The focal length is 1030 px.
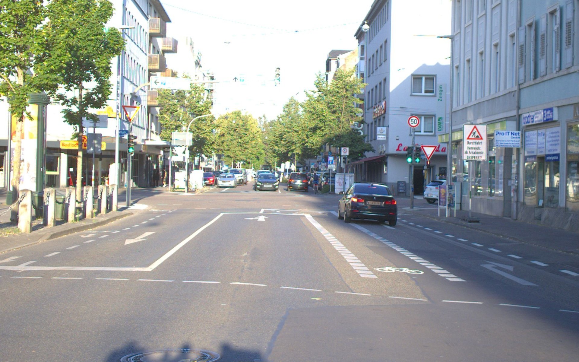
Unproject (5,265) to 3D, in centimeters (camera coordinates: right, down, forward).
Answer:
(-466, 145, 1710)

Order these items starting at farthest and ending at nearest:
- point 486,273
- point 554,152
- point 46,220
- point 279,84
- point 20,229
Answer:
point 279,84, point 554,152, point 46,220, point 20,229, point 486,273

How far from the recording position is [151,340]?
9080 mm

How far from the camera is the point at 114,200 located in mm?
36409

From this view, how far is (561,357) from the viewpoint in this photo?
29.2 ft

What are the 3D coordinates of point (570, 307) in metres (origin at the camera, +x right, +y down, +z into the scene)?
(3.56, 1.62, 12.98)

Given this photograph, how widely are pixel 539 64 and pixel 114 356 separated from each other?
102 feet

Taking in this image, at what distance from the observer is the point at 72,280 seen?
1452 centimetres

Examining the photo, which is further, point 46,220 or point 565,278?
point 46,220

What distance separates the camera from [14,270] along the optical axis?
16.3 meters

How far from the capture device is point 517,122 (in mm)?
38099

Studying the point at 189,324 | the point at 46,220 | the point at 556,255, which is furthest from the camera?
the point at 46,220

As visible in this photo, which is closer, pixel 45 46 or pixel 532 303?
pixel 532 303

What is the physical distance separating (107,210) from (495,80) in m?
17.8

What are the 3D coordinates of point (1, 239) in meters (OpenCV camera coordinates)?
(-6.30, 1.36, 22.73)

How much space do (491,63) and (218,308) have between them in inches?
1438

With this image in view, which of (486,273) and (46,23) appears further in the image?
(46,23)

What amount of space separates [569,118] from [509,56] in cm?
926

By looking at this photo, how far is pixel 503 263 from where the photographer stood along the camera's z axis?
20.1 metres

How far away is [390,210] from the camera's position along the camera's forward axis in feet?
114

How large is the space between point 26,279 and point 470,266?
8.19 metres

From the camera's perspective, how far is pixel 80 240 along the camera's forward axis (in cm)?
2385

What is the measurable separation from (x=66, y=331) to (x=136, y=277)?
5.07 m
